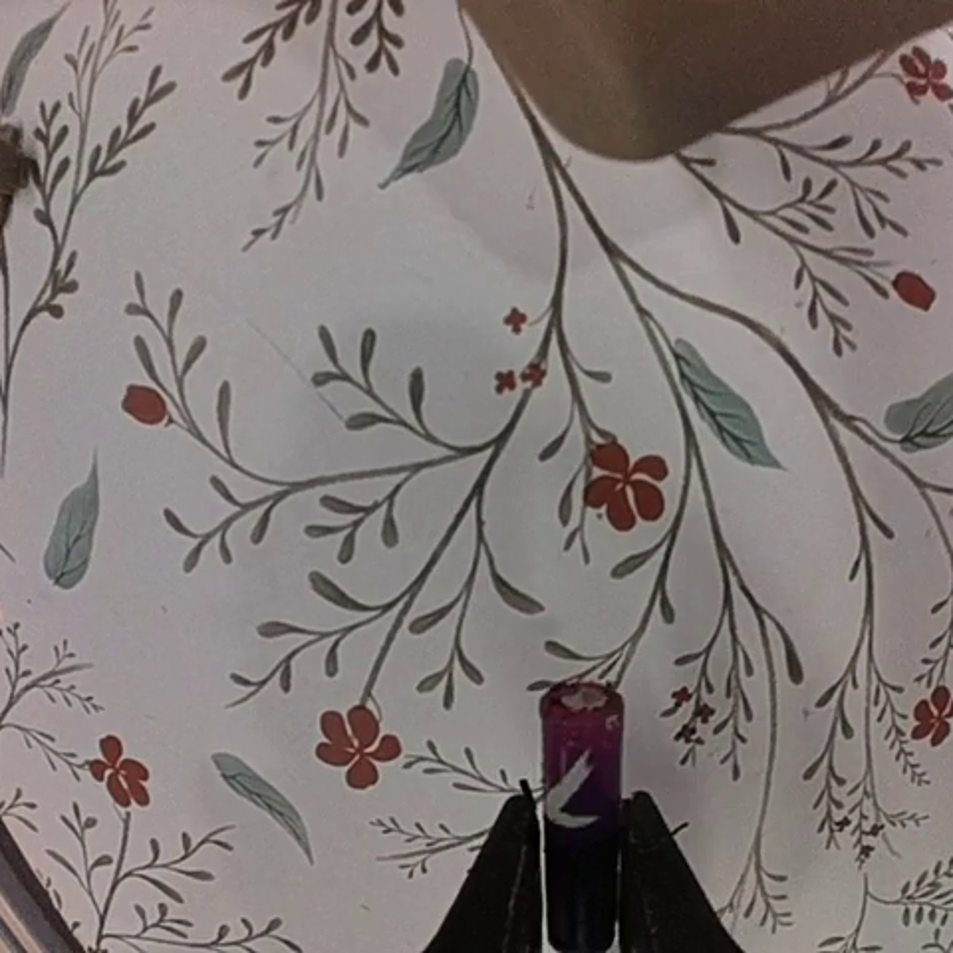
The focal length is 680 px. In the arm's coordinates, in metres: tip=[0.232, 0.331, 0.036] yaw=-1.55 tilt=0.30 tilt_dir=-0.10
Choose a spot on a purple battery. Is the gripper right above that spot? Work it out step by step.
Purple battery: at (580, 713)
Where the gripper would land: (570, 725)
Error right in the image ≈ 0.000 m
Error up in the image ≈ 0.029 m
Image right, in the arm's axes = (cos(yaw), sin(yaw)) = (cos(-1.55), sin(-1.55)) = (0.021, -1.000)
Image up, in the arm's axes = (-sin(yaw), cos(yaw)) = (1.000, 0.021)
Move = error right · image right + error up · image up = 0.000 · (0.021, -1.000) + 0.029 · (1.000, 0.021) = (0.029, 0.001) m
New position = tip + move = (0.232, 0.331) + (0.029, 0.001) = (0.261, 0.332) m
Distance to move = √(0.029² + 0.001²) = 0.029 m
Lined up (within 0.02 m)? 0.029 ≥ 0.02, so no
